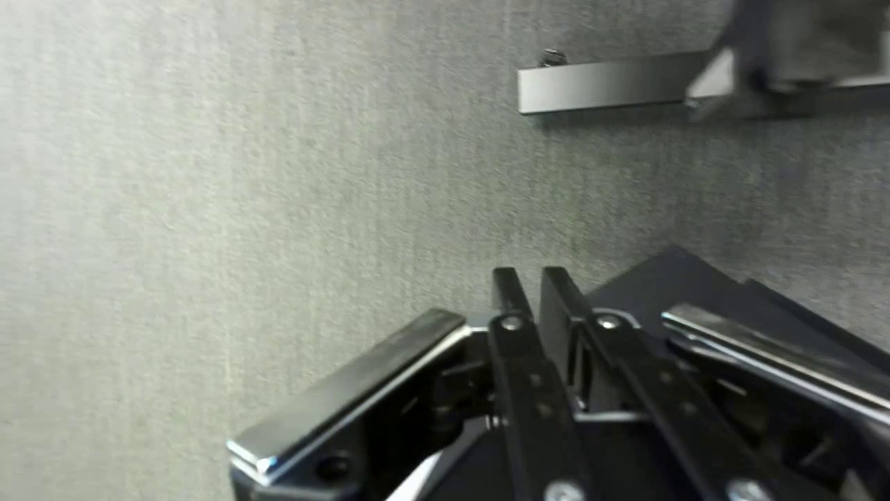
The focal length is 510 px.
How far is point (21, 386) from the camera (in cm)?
137.6
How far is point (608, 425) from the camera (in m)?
0.09
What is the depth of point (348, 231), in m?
1.05
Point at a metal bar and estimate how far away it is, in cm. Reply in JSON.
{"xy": [605, 85], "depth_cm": 79.4}
